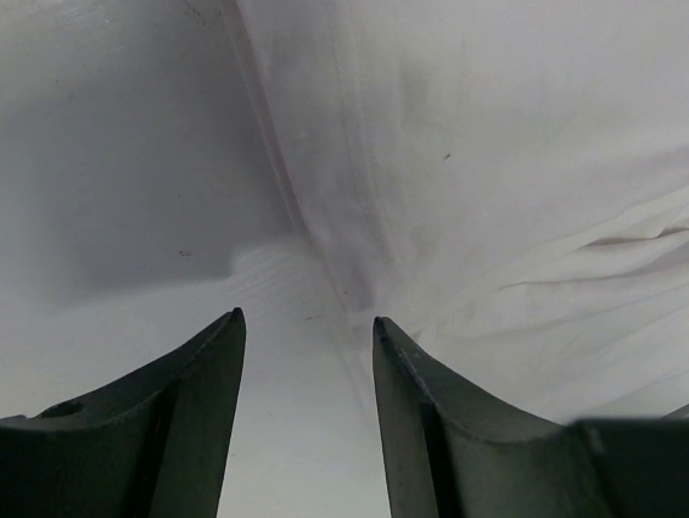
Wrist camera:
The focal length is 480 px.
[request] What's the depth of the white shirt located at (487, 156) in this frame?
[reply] 165 millimeters
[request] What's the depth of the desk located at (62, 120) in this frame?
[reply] 121 millimeters
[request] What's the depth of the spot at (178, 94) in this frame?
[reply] 127 millimeters
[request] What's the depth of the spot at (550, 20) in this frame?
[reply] 144 millimeters
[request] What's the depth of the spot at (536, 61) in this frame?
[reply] 150 millimeters
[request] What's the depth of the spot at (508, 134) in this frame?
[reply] 163 millimeters
